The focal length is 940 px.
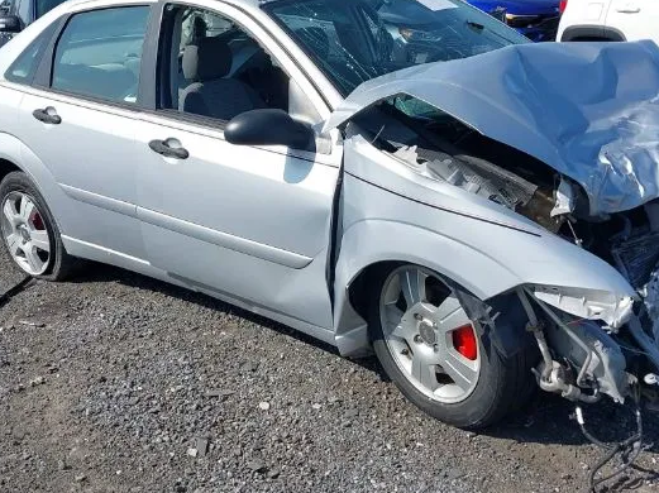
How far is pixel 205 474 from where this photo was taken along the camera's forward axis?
11.9 ft

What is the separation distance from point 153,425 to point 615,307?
77.5 inches

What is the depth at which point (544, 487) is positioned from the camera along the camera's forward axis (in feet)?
11.3

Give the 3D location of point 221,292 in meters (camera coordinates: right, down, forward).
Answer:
(-0.51, 0.22, 4.46)

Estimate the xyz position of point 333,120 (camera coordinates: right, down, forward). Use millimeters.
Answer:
(15, -498, 3716)

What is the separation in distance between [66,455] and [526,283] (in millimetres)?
1952

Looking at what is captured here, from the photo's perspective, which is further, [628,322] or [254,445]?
[254,445]

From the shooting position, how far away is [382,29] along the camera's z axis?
452 cm

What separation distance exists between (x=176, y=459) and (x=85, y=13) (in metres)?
2.60

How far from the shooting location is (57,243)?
536cm

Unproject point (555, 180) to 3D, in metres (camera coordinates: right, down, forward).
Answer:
(0.86, -0.25, 3.60)

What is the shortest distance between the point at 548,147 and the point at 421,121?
2.24 feet

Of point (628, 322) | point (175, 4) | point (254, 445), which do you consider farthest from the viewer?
point (175, 4)

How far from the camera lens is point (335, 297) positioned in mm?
3904

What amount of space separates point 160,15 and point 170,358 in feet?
5.52

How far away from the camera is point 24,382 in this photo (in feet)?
14.6

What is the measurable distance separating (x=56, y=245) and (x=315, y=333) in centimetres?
201

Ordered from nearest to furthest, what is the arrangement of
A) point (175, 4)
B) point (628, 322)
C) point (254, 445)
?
1. point (628, 322)
2. point (254, 445)
3. point (175, 4)

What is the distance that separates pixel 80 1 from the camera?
5.14 meters

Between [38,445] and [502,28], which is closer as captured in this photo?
[38,445]

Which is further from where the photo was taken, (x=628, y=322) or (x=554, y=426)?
(x=554, y=426)

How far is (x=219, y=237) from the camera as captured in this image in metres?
4.26

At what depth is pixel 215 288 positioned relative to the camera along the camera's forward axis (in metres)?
4.48
